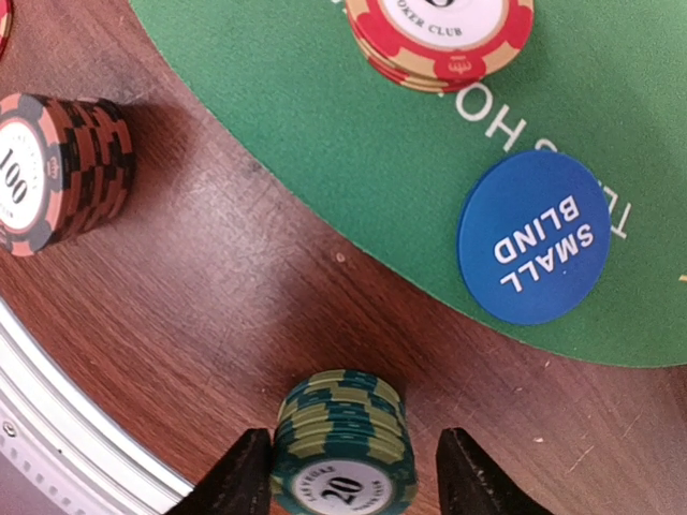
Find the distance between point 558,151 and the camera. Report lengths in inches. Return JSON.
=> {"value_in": 3.4}
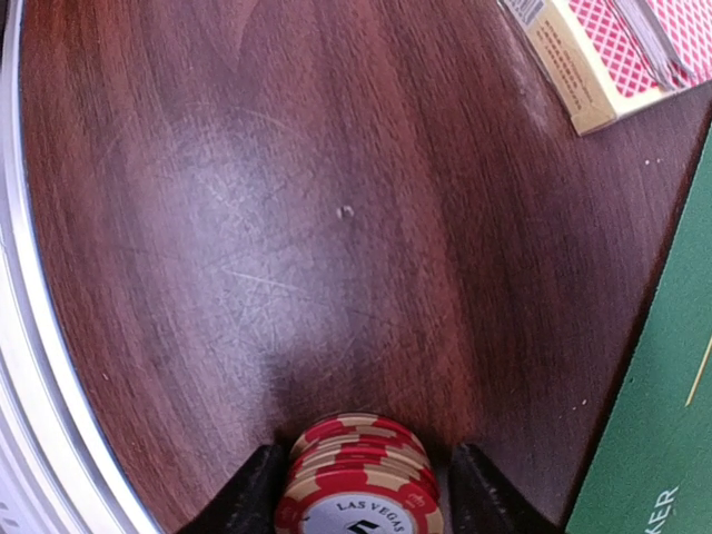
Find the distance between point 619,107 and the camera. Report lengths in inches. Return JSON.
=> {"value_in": 2.6}
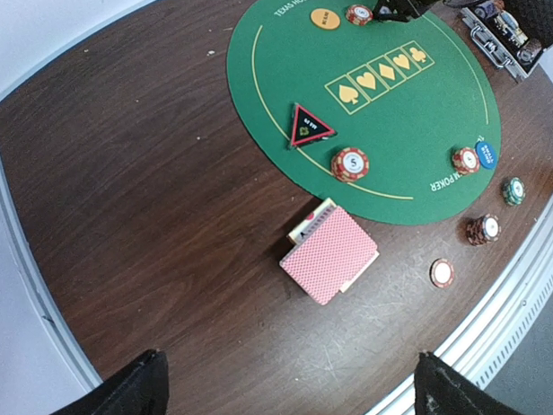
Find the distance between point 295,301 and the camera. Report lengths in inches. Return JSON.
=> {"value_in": 13.3}
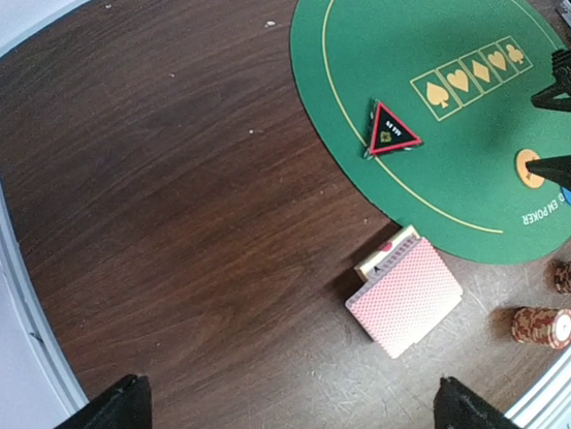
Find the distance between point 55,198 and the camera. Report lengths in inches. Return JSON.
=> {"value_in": 12.1}
